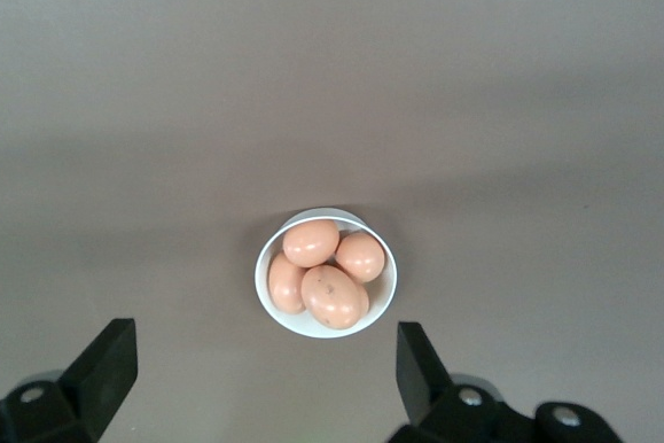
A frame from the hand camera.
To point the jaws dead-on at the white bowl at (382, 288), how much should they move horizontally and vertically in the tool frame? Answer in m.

right 0.086 m, then down 0.072 m

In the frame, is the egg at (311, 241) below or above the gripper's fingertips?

above

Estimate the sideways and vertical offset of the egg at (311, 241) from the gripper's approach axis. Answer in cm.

right 2.2 cm, then down 2.3 cm

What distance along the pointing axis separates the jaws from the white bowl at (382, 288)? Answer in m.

about 0.222 m

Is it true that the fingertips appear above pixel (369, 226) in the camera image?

no

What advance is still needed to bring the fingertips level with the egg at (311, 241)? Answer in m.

about 0.201 m

